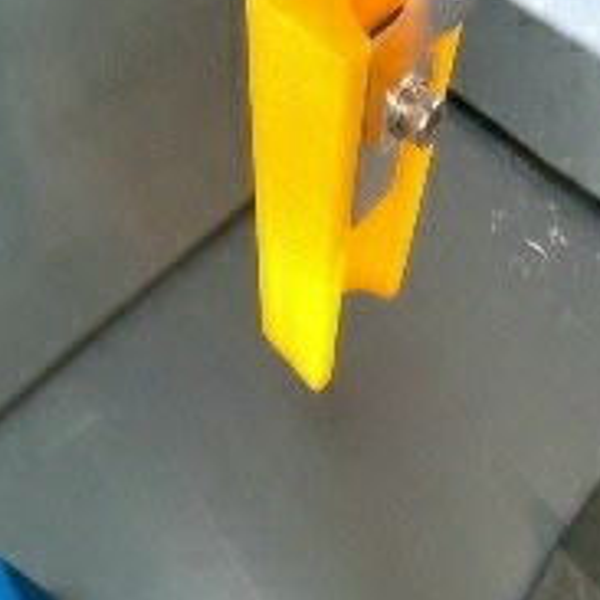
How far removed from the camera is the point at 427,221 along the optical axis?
0.31m

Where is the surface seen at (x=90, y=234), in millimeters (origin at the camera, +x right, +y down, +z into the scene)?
(-108, -26, 263)

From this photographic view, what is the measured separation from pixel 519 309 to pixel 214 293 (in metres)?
0.17

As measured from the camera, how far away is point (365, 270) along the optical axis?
180 millimetres

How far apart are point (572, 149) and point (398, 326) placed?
0.458 ft

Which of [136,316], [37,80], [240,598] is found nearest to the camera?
[240,598]

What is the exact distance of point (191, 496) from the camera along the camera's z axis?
23.8 cm

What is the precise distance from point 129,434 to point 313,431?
8.9cm

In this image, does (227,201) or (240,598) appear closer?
(240,598)

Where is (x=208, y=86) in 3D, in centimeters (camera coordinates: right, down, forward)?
(-5.2, -9.2, 28.9)

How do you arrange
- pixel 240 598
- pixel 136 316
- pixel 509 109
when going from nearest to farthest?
pixel 240 598 → pixel 136 316 → pixel 509 109

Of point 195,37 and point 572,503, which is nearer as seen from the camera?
point 572,503

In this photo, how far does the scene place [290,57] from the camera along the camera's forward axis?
4.48 inches

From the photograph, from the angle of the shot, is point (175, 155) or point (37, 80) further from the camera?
point (175, 155)

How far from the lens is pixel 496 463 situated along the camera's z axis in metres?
0.24

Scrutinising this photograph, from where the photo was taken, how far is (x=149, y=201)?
0.910ft

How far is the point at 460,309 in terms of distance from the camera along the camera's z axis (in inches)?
10.97

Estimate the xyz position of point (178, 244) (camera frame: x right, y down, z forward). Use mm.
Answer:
(-68, -24, 287)

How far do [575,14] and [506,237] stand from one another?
0.25 m

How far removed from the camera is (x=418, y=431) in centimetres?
24.9

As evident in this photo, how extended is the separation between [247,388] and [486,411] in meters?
0.12

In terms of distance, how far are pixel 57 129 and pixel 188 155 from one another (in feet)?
0.22

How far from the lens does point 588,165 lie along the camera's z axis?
0.985 ft
